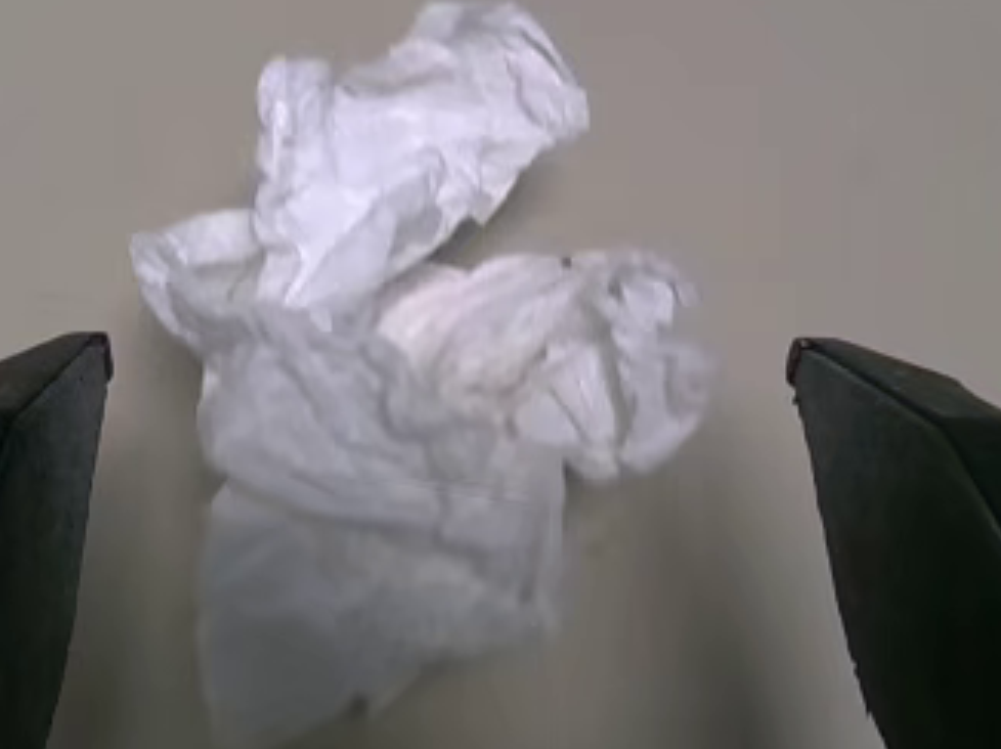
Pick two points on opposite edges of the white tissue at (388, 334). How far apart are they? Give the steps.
True size ~ 7.3 cm
Edge pixels: (289, 64), (502, 646)
Apparent size = sqrt((502 - 289)**2 + (646 - 64)**2) = 620 px
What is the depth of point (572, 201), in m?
0.187
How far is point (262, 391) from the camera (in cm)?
13.1
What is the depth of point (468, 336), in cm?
13.7
